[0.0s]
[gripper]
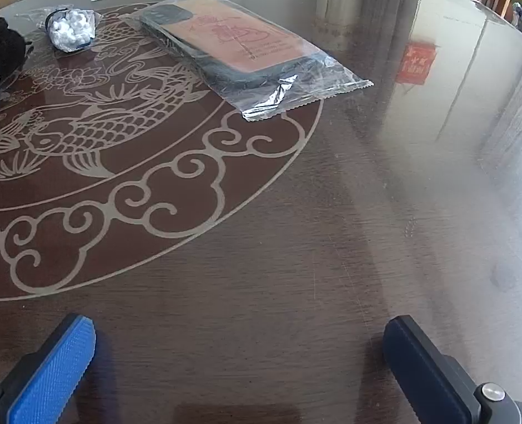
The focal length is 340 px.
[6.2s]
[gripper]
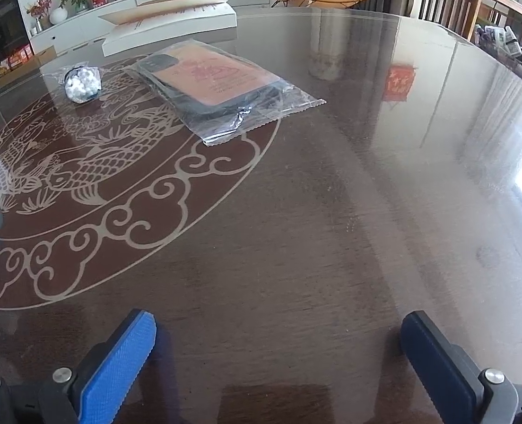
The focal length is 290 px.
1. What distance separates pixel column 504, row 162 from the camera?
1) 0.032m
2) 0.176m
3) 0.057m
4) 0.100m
2) 0.176m
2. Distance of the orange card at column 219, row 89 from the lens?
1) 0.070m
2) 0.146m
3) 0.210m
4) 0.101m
3) 0.210m
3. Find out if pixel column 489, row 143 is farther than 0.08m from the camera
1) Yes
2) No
1) Yes
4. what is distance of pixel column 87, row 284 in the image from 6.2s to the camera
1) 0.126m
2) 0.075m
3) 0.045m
1) 0.126m
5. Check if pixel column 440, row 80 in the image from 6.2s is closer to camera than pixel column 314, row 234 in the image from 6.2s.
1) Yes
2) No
2) No
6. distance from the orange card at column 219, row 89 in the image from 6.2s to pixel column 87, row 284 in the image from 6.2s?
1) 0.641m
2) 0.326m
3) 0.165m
3) 0.165m
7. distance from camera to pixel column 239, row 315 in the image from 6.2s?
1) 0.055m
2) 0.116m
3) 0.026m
2) 0.116m
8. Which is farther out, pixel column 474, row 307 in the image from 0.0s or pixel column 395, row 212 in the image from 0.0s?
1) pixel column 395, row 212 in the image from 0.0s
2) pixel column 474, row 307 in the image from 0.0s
1) pixel column 395, row 212 in the image from 0.0s
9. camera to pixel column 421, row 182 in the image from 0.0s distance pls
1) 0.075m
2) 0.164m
2) 0.164m
